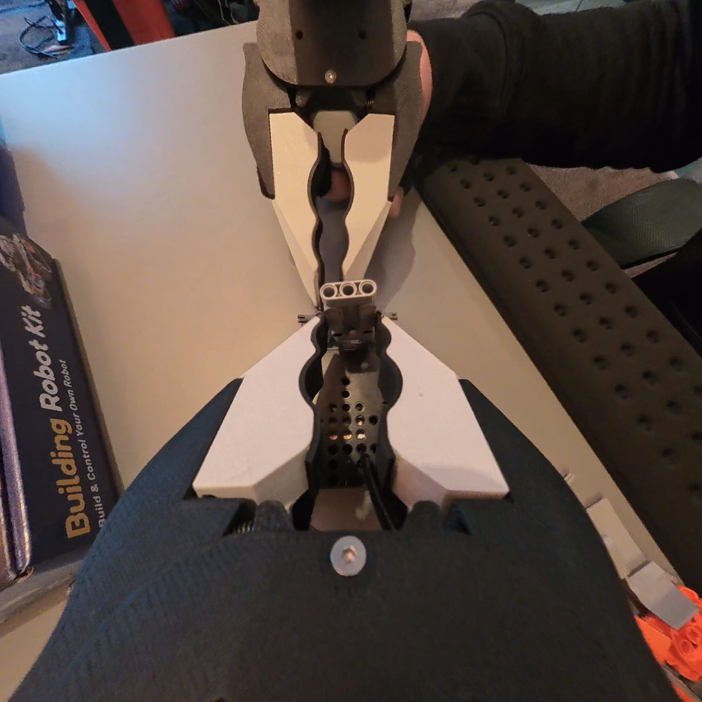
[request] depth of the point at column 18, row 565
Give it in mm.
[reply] 118 mm
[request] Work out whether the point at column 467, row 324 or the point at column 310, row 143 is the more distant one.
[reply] the point at column 467, row 324
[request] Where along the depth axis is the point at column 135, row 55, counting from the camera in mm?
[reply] 326 mm
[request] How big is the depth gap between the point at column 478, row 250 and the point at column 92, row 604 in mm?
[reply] 185 mm
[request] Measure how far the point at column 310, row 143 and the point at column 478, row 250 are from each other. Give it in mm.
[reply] 148 mm
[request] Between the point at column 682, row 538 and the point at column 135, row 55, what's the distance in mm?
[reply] 631 mm
